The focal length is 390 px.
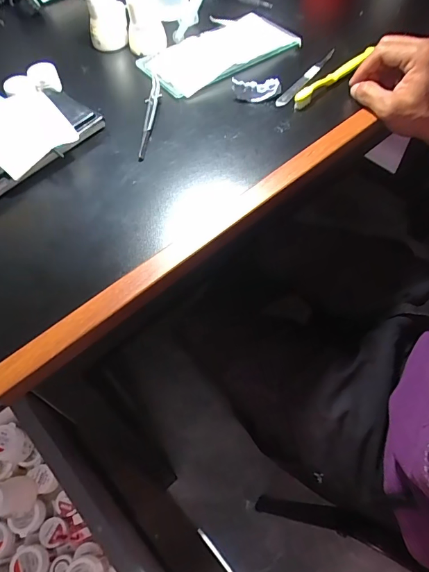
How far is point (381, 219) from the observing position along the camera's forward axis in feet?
4.543

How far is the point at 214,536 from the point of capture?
92.3cm

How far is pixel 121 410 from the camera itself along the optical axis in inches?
39.80

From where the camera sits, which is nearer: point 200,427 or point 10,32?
point 10,32

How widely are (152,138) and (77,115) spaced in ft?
0.280

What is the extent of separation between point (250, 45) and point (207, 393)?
0.824m

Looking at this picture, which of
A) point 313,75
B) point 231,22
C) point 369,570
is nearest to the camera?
point 313,75

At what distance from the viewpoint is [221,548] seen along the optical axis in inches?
35.66

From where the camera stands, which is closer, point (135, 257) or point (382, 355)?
point (135, 257)

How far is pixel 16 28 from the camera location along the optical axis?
611 mm

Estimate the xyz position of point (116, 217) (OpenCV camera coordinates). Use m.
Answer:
(-0.095, -0.066, 0.380)

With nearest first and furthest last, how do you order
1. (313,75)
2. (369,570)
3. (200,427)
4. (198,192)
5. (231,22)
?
(198,192), (313,75), (231,22), (369,570), (200,427)

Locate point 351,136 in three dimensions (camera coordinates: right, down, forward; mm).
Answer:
(148, -162, 424)

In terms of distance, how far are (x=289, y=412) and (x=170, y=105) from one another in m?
0.424

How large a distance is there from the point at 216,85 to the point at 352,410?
1.466ft

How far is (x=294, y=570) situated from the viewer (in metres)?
0.876

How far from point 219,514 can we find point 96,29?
39.60 inches

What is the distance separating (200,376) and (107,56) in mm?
791

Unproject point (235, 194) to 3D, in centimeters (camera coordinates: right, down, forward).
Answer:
(2.1, -9.1, 38.9)

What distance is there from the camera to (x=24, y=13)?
1.944 ft

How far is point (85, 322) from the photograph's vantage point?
0.317 meters

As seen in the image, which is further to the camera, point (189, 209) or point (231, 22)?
point (231, 22)

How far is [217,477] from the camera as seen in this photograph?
1001 mm
